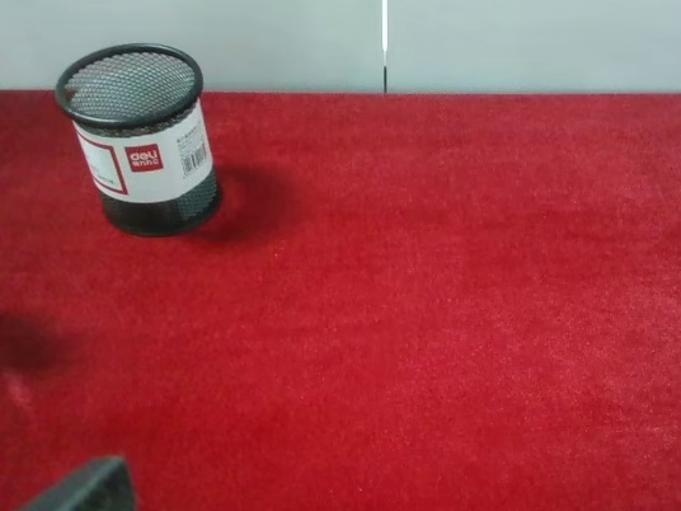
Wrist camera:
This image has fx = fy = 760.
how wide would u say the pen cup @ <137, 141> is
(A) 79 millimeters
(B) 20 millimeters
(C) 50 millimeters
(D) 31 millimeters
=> (A)
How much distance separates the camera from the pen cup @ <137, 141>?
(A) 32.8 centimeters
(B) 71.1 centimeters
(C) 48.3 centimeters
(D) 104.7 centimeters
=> (C)
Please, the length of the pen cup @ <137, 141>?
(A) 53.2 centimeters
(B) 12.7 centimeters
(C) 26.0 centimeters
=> (B)
